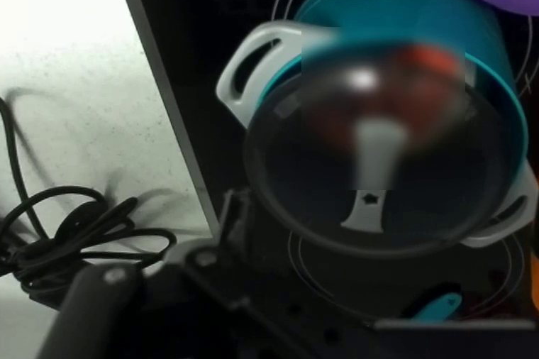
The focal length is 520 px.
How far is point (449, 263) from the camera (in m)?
0.399
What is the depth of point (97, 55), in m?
0.326
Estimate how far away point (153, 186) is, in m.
0.405
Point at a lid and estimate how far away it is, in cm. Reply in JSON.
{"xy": [379, 164], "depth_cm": 20.3}
